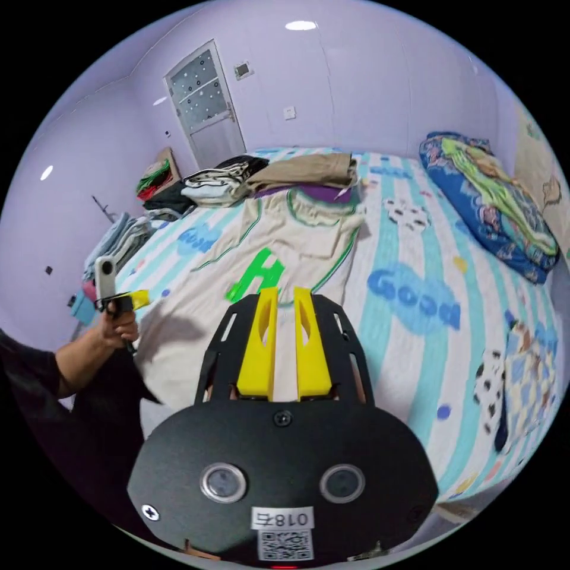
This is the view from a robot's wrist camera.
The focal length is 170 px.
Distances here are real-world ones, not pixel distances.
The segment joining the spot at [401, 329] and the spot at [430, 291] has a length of 13 cm.
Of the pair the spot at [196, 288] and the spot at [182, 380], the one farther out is the spot at [196, 288].
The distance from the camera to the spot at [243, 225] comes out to 47 cm.
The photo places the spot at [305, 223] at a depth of 46 cm.
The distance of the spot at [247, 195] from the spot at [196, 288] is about 47 cm.
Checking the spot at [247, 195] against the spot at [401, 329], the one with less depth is the spot at [401, 329].
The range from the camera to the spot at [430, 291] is 28 cm.
